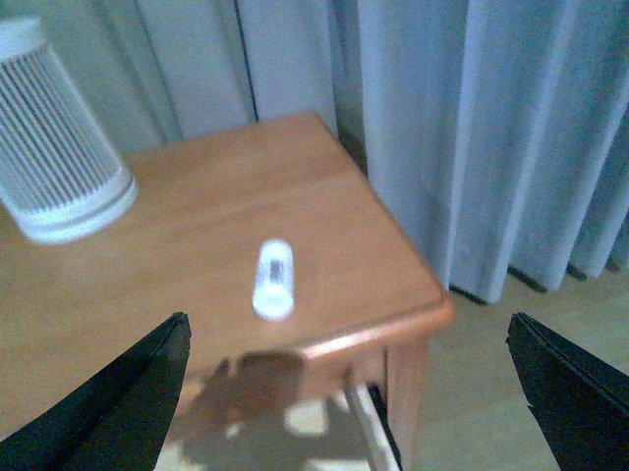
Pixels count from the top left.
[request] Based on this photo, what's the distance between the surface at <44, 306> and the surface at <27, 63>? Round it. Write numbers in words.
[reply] twenty-one centimetres
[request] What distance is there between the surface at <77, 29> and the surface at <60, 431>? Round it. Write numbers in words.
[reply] fifty-four centimetres
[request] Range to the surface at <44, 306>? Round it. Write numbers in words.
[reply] thirty-three centimetres
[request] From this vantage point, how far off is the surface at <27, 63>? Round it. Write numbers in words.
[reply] thirty-three centimetres
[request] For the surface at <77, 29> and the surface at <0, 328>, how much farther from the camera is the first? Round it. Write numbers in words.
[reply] thirteen centimetres
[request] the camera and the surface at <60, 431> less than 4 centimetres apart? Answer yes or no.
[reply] no
